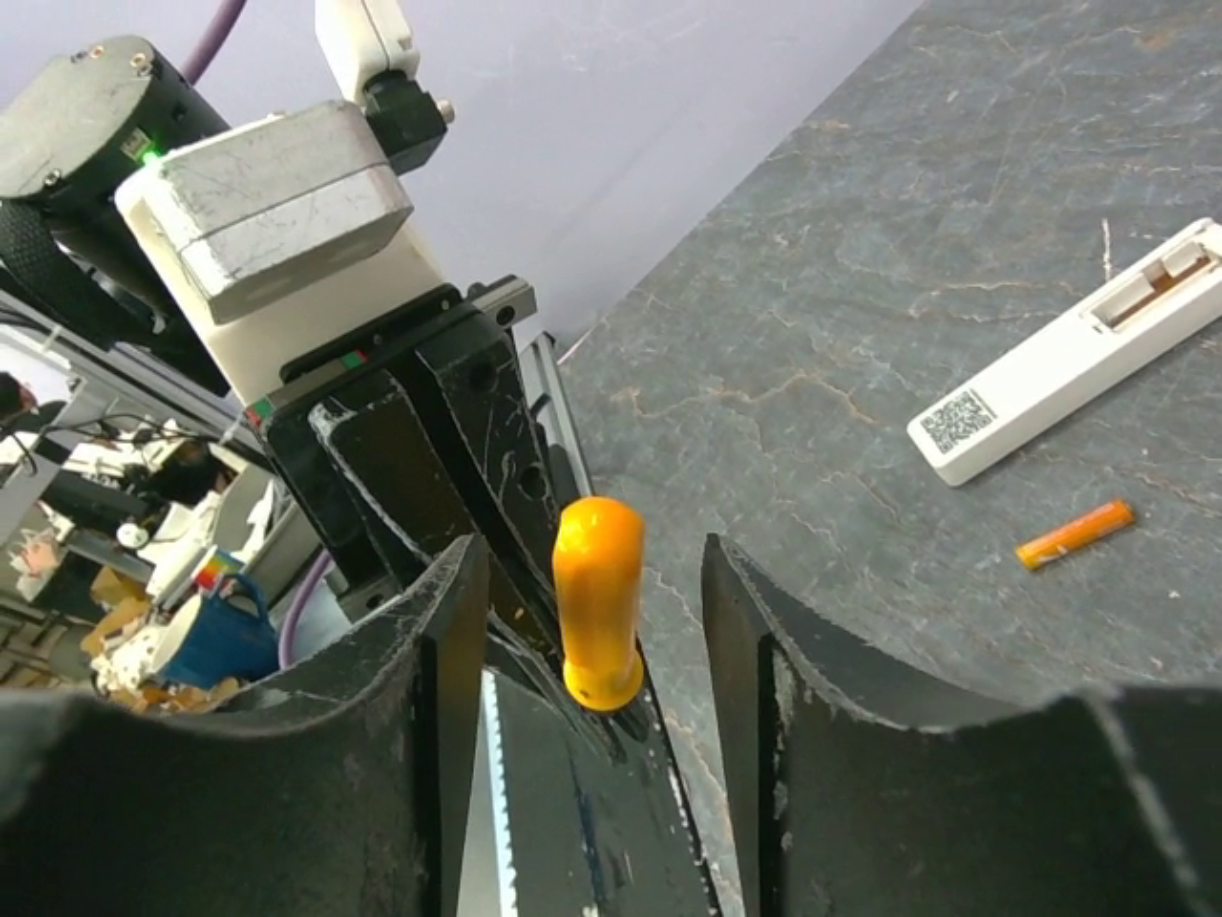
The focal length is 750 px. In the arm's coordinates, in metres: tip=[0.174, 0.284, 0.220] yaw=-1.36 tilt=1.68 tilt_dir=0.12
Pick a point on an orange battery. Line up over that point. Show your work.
Orange battery: at (1104, 520)
Going straight down, the gripper lands at: (999, 844)
Offset right in the picture ≈ 0.083 m
Offset up in the picture ≈ 0.094 m
Picture right, in the arm's axes = (cos(yaw), sin(yaw)) = (cos(-1.36), sin(-1.36)) = (0.209, -0.978)
Picture up, in the arm's axes = (-sin(yaw), cos(yaw)) = (0.978, 0.209)
Move = offset right · picture right + offset up · picture up = 0.083 · (0.209, -0.978) + 0.094 · (0.978, 0.209) = (0.109, -0.062) m
Target = tip + move = (0.174, 0.284) + (0.109, -0.062) = (0.283, 0.222) m
Length of the move = √(0.109² + (-0.062)²) = 0.125 m
Lined up to begin with (within 0.02 m)? 0.125 ≥ 0.02, so no
